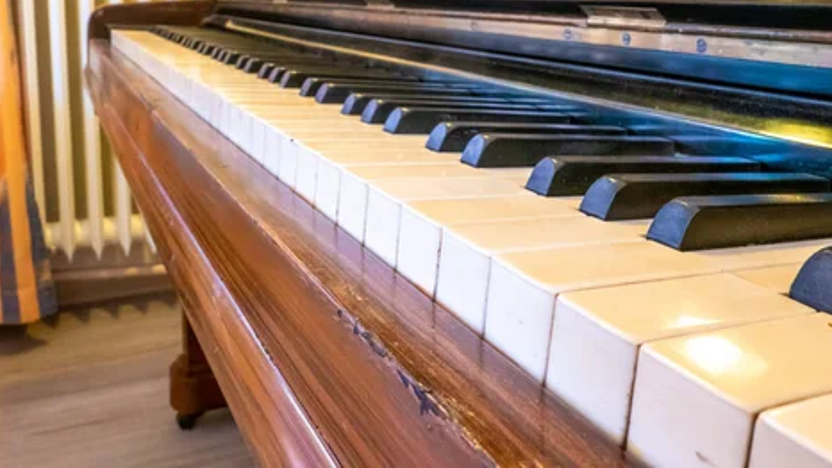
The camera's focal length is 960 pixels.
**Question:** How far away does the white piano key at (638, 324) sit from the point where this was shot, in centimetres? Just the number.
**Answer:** 21.2

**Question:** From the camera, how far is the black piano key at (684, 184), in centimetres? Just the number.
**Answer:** 29.9

